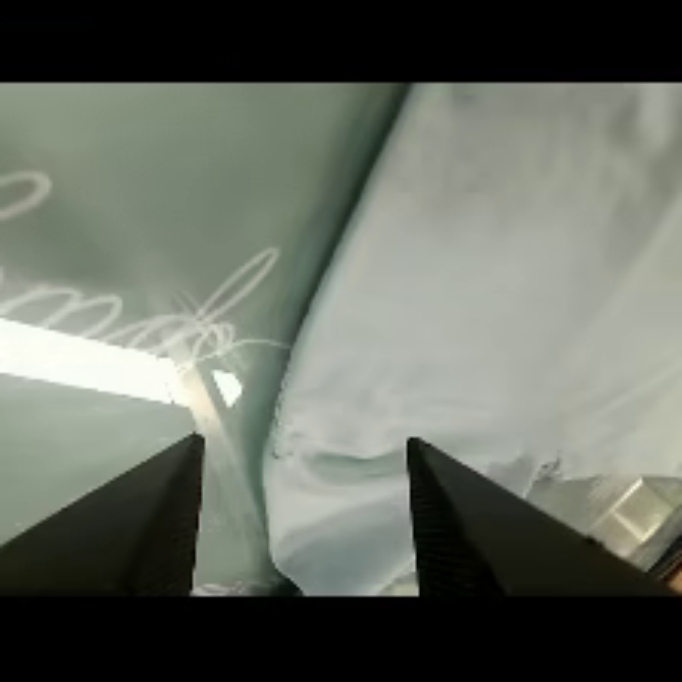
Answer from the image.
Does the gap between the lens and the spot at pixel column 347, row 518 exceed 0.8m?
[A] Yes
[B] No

B

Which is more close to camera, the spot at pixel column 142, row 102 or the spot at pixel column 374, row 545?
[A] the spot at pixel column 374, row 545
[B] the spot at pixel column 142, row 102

B

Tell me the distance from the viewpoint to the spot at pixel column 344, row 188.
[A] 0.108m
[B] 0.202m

B

